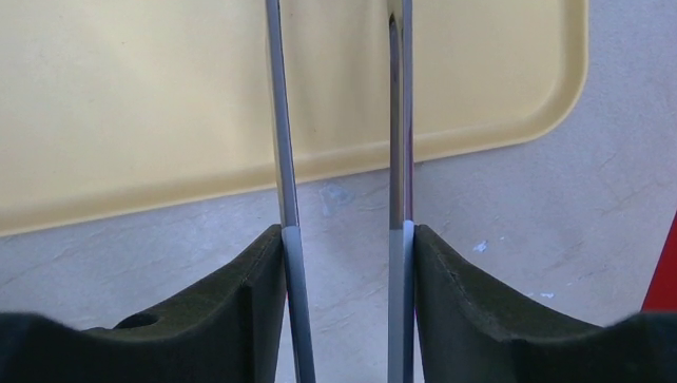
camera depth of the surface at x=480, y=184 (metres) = 0.23
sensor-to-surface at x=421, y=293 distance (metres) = 0.12
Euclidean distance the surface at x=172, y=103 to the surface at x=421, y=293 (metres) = 0.14
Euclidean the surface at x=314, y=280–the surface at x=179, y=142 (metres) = 0.10
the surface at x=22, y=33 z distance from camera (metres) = 0.19
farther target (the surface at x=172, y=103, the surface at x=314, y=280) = surface at x=314, y=280
